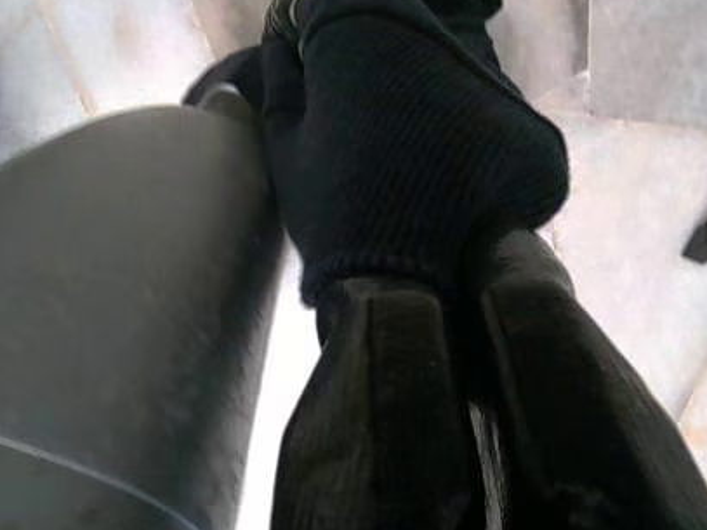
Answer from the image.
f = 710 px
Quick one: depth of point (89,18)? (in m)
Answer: The distance between the lens and point (89,18) is 0.564 m.
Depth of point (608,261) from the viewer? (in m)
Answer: The picture puts point (608,261) at a depth of 0.648 m.
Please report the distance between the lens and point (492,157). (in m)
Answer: In camera coordinates, point (492,157) has a depth of 0.093 m.
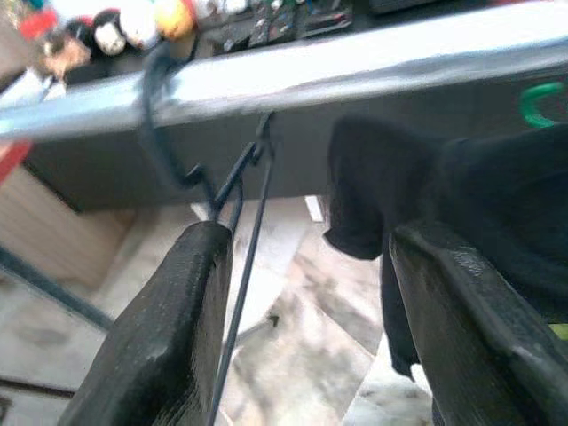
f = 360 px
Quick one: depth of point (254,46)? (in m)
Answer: The distance between the lens and point (254,46) is 0.732 m.
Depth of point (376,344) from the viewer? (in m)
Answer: The picture puts point (376,344) at a depth of 0.850 m.
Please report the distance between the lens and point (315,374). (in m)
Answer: In camera coordinates, point (315,374) has a depth of 0.849 m.
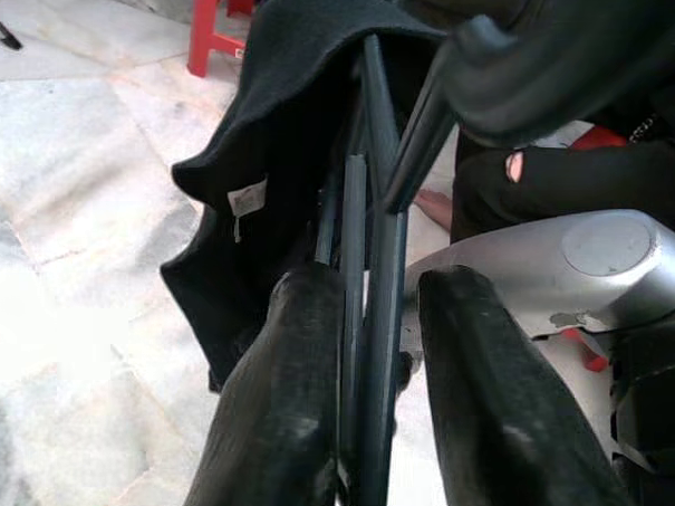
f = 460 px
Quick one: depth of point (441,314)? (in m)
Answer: The distance between the lens and point (441,314) is 0.079 m.
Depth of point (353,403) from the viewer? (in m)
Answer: The picture puts point (353,403) at a depth of 0.085 m.
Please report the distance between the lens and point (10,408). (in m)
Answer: In camera coordinates, point (10,408) has a depth of 0.729 m.
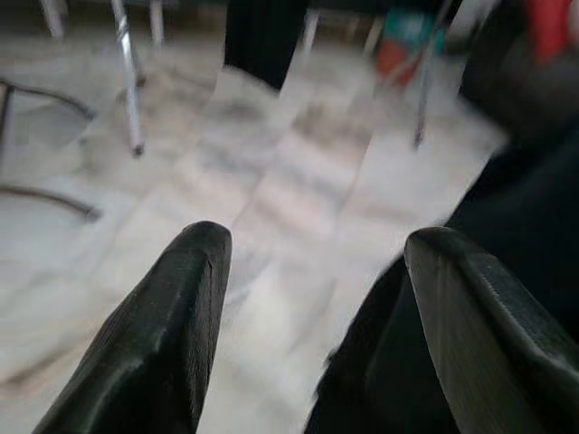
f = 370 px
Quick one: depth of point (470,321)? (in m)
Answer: The distance between the lens and point (470,321) is 0.067 m.
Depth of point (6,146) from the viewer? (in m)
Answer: The picture puts point (6,146) at a depth of 1.007 m.
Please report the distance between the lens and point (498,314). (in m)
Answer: In camera coordinates, point (498,314) has a depth of 0.061 m.
